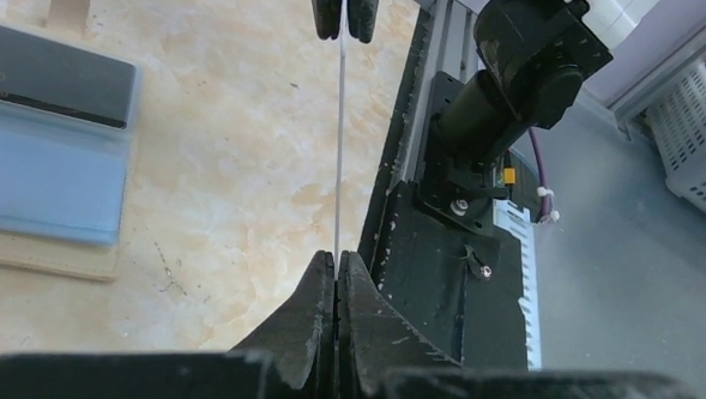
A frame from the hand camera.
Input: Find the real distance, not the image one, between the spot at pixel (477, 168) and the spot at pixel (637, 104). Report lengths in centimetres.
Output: 42.3 centimetres
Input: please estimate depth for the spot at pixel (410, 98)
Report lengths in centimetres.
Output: 48.1 centimetres
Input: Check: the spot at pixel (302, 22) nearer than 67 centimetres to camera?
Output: yes
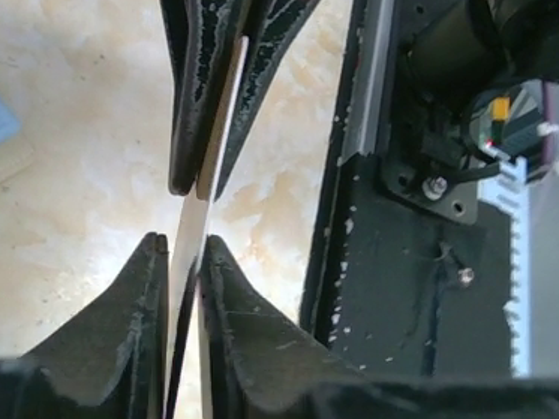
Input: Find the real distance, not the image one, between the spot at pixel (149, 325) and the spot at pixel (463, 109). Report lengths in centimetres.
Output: 35.0 centimetres
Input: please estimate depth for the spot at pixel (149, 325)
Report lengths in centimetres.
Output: 10.0 centimetres
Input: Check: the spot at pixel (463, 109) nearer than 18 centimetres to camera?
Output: no
